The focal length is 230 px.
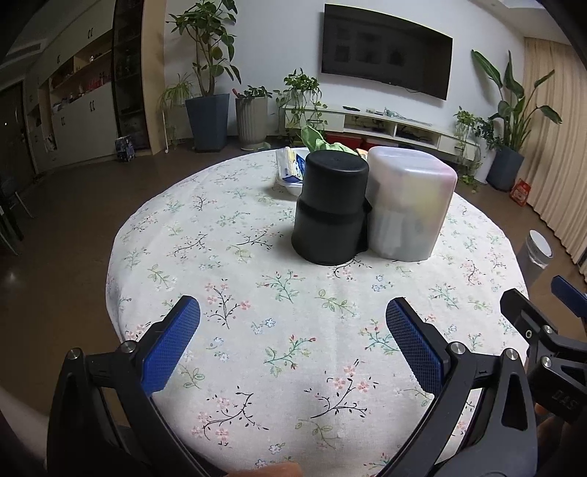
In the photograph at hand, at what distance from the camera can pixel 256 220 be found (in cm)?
32.5

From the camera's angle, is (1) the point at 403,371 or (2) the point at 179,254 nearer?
(1) the point at 403,371

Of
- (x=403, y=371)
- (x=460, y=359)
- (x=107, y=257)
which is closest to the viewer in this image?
(x=460, y=359)

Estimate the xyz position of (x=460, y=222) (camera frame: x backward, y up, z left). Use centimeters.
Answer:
(-34.8, 2.3, -32.6)

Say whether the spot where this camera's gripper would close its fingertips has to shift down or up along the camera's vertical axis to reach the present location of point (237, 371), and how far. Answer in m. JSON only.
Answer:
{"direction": "down", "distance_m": 0.078}

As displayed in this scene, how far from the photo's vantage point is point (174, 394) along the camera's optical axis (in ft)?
0.43

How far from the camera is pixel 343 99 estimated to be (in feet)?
6.07

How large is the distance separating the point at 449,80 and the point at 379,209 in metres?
2.47

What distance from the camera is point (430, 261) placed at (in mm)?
268

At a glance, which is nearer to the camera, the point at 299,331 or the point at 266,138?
the point at 299,331

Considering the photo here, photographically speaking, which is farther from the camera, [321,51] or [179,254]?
[321,51]

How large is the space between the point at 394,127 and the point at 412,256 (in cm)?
193.7

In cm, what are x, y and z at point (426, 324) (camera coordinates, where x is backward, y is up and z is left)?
(-7.9, -3.8, -5.7)

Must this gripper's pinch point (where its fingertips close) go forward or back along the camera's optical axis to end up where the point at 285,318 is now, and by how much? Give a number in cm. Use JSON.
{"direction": "forward", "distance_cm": 7.3}

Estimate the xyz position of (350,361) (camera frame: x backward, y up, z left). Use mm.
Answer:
(-169, -110, -50)

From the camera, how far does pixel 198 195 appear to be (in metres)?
0.38

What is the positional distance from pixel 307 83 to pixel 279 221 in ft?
5.85

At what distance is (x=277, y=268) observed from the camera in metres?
0.25

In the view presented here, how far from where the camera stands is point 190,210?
13.40 inches

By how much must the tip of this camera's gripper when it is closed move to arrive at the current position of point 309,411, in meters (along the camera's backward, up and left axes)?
(-0.003, -0.101, -0.013)

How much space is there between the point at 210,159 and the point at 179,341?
1.96 metres

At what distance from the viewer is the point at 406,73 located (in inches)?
61.02

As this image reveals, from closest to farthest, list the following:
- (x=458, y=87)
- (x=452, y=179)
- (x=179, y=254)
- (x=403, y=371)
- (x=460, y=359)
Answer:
(x=460, y=359) → (x=403, y=371) → (x=452, y=179) → (x=179, y=254) → (x=458, y=87)

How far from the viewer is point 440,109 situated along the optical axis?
1.72 metres

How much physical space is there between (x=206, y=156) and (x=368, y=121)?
5.143 ft

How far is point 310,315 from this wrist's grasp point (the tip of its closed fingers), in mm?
90

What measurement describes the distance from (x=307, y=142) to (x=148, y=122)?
2238 mm
